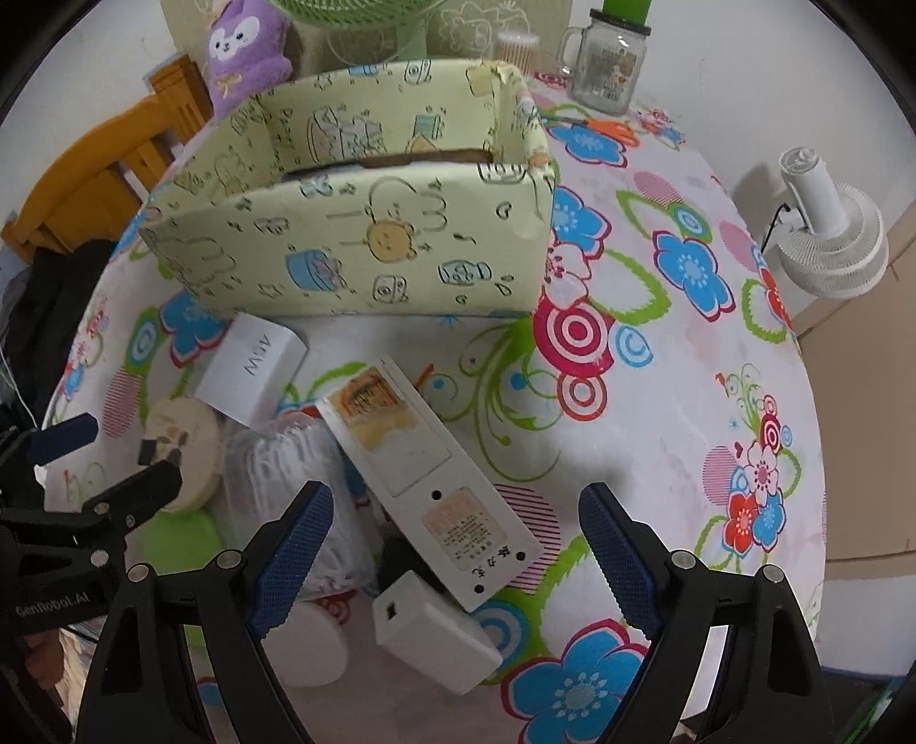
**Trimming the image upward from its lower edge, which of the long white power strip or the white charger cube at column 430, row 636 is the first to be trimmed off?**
the white charger cube

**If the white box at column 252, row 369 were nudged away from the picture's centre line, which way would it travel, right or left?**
left

